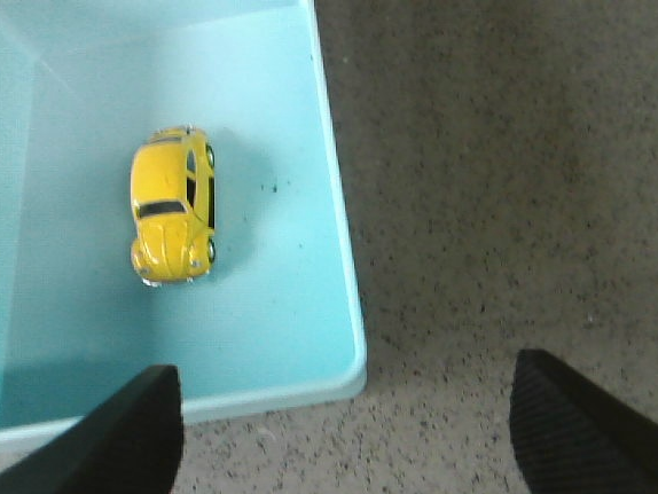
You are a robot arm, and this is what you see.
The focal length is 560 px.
1. If I'm looking through this camera, how far away is the blue box at (263,335)?
The camera is 0.335m from the blue box at (263,335).
2. Tell me the distance from the viewpoint to the car at (171,186).
0.334m from the camera.
3. The car at (171,186) less wide than 0.038m? Yes or no?
no
4. Work out how long the car at (171,186) is.
That's around 0.100m.
